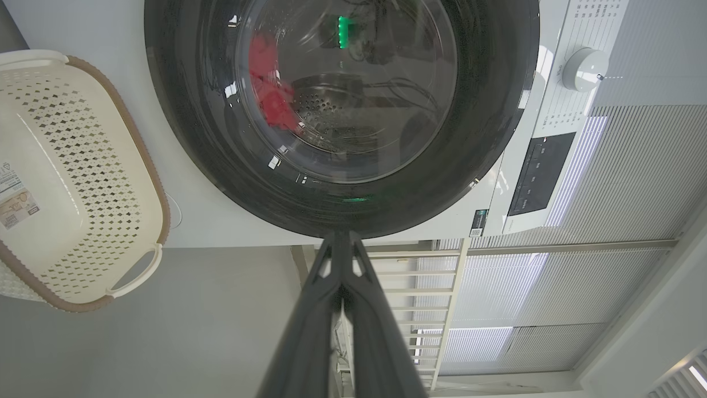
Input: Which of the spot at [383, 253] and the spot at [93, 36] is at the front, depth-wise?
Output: spot at [93, 36]
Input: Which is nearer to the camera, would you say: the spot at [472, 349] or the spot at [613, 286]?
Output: spot at [613, 286]
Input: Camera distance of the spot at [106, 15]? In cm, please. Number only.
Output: 35.5
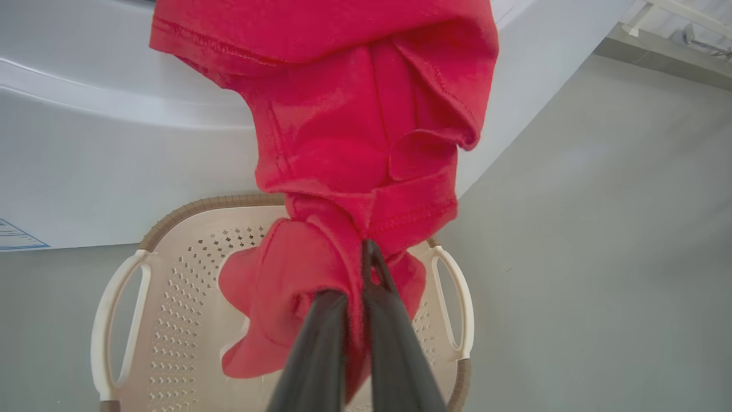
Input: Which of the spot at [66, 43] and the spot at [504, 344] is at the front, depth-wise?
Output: spot at [66, 43]
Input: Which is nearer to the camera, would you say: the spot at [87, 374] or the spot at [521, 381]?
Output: spot at [87, 374]
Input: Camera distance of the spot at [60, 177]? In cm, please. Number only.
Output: 23.7
